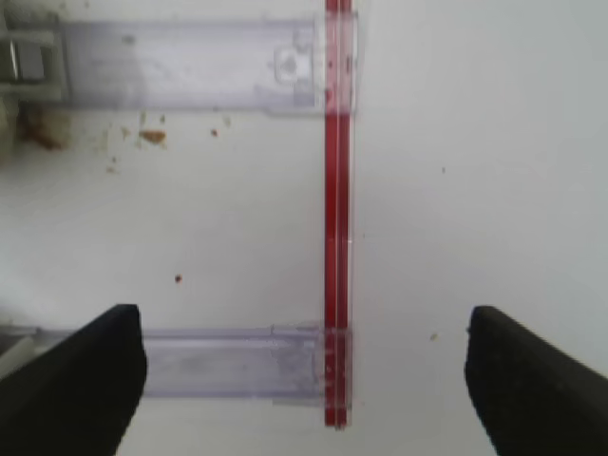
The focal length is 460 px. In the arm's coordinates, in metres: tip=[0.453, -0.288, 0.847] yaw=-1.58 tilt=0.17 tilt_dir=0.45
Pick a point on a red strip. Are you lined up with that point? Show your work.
Red strip: pixel (337, 189)
Where the gripper would land: (319, 245)
Error right in the image ≈ 0.007 m
Error up in the image ≈ 0.025 m
Image right, in the arm's axes = (cos(yaw), sin(yaw)) = (cos(-1.58), sin(-1.58)) = (-0.009, -1.000)
Image up, in the arm's axes = (-sin(yaw), cos(yaw)) = (1.000, -0.009)
Move = error right × image right + error up × image up = 0.007 × (-0.009, -1.000) + 0.025 × (1.000, -0.009) = (0.025, -0.007) m
New position = tip + move = (0.453, -0.288) + (0.025, -0.007) = (0.478, -0.295) m
Distance to move = √(0.025² + (-0.007)²) = 0.026 m
Lined up (within 0.02 m)? 0.026 ≥ 0.02, so no
